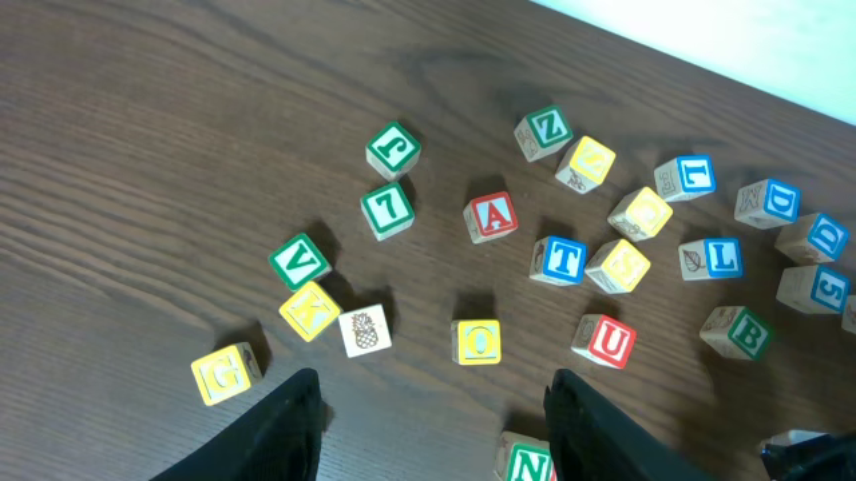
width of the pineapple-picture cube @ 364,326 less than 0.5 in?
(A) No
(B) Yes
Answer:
(A) No
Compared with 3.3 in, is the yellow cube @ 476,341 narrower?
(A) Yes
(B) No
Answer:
(A) Yes
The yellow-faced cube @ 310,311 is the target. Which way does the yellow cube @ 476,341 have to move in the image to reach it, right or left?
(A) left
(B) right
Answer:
(A) left
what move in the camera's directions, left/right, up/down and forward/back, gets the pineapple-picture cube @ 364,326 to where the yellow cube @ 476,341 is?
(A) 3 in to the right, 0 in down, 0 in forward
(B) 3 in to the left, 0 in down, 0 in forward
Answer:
(A) 3 in to the right, 0 in down, 0 in forward
